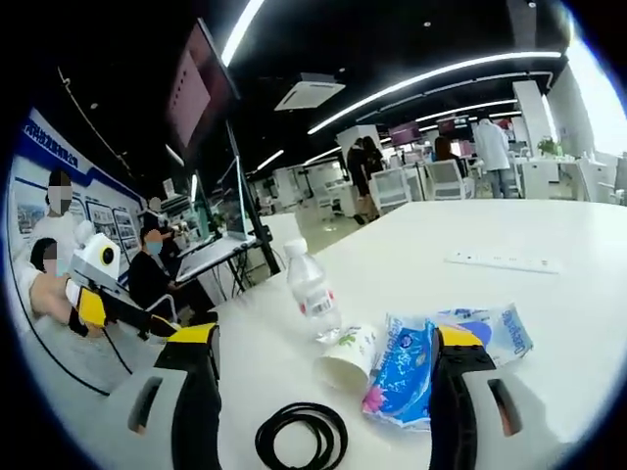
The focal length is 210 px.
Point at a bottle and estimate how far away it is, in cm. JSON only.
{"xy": [312, 293], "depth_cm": 28.6}
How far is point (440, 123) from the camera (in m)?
2.507
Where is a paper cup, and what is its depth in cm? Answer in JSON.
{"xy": [347, 362], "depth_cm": 19.6}
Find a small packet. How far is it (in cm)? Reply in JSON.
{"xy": [399, 394], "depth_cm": 16.7}
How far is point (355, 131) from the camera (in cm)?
522.4
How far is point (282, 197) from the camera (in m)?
5.286
